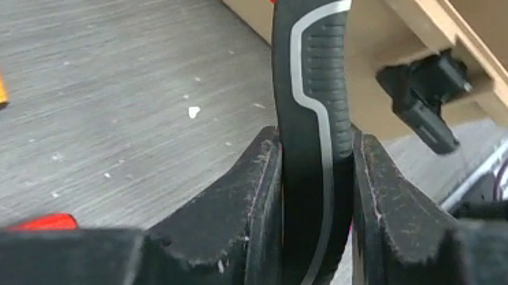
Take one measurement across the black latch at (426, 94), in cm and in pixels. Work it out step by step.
Real span ~ 7.1 cm
Opposite edges: (418, 60), (442, 154)
Span in pixels = sqrt((442 - 418)**2 + (154 - 60)**2) = 97 px
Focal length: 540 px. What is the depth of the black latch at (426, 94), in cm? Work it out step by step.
Depth = focal length * real span / span in pixels = 540 * 7.1 / 97 = 39.5 cm
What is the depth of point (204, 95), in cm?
41.8
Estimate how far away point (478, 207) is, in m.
0.58
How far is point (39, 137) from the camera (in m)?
0.32
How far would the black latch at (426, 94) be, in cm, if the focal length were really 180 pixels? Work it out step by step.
Depth = focal length * real span / span in pixels = 180 * 7.1 / 97 = 13.2 cm
